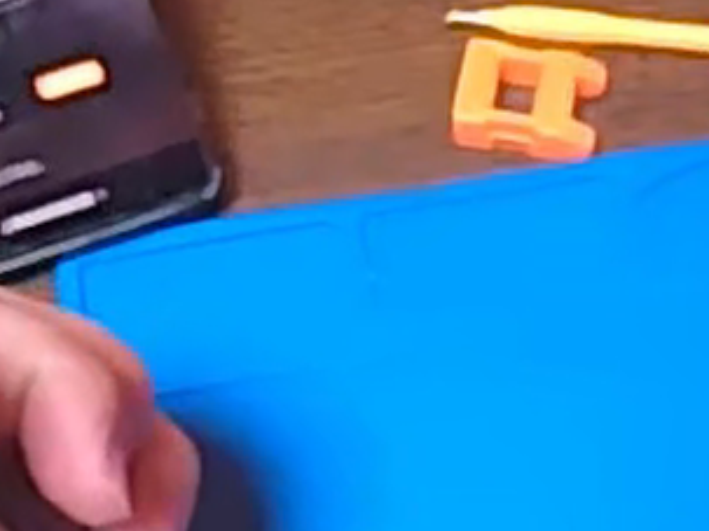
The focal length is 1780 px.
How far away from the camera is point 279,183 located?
43.4cm

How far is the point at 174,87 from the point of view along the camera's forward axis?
1.367 ft

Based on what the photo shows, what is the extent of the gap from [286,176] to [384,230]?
0.031 meters

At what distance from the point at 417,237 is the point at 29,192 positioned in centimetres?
8.7

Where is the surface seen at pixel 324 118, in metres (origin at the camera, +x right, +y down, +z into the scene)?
(-0.007, -0.036, 0.443)

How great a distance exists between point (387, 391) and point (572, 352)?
42 mm

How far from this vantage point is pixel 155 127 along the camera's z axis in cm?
41.7

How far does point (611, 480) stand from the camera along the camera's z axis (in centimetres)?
38.4

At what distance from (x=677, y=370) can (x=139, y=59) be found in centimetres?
14.0

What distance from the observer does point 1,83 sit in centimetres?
41.0

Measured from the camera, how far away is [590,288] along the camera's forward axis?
0.407m

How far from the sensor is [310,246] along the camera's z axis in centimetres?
41.9

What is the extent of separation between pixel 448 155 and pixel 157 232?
0.235ft

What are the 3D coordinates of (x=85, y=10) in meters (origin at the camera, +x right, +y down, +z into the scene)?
(-0.059, -0.057, 0.410)

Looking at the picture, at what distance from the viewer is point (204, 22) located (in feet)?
1.491

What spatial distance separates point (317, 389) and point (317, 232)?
0.135 ft

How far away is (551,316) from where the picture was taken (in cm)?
40.5

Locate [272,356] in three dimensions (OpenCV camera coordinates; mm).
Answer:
(-18, 20, 405)
